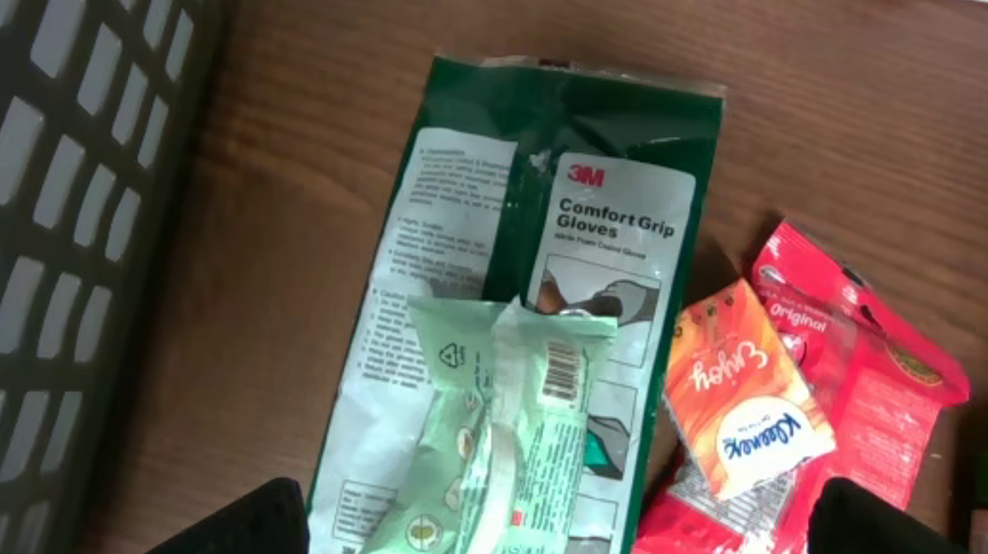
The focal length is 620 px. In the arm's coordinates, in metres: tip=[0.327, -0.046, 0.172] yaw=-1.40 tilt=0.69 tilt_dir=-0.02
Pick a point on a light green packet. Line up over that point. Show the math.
Light green packet: pixel (465, 547)
Going straight down, the gripper lands at: (492, 466)
Error right in the image ≈ -0.009 m
Error up in the image ≈ -0.028 m
Image right, in the arm's axes = (cos(yaw), sin(yaw)) = (cos(-1.40), sin(-1.40)) = (0.170, -0.985)
Image up, in the arm's axes = (-sin(yaw), cos(yaw)) = (0.985, 0.170)
Move = error right · image right + error up · image up = -0.009 · (0.170, -0.985) + (-0.028) · (0.985, 0.170) = (-0.029, 0.004) m
Goal = tip + move = (0.327, -0.046) + (-0.029, 0.004) = (0.298, -0.042) m
Length of the move = √((-0.029)² + 0.004²) = 0.029 m
Lined up to begin with (within 0.02 m)? 0.029 ≥ 0.02, so no
